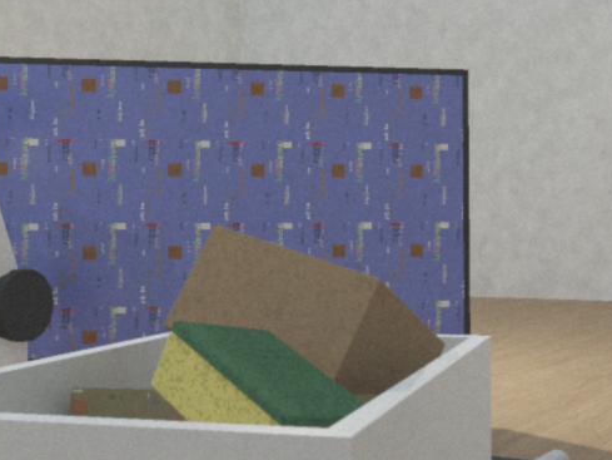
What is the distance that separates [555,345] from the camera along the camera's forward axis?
210.1cm

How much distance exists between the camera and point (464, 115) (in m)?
1.247

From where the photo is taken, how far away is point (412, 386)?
481 millimetres

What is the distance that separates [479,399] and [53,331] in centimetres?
67.8

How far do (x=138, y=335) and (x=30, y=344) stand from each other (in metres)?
0.128

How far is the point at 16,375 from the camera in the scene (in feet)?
1.878

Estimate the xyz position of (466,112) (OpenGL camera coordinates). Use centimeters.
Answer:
(21.4, 15.7, -124.7)

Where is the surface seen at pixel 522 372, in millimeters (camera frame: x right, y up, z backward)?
(391, -258, -1684)

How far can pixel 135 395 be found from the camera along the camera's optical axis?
591 mm

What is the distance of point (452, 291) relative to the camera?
1.242 meters

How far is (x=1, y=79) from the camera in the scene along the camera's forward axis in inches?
46.63

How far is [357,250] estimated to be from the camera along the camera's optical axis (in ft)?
4.033

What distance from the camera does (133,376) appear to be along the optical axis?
70.0 cm

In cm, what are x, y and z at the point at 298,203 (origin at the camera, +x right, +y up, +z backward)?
(-0.9, 3.4, -122.2)

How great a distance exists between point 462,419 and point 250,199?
660 millimetres
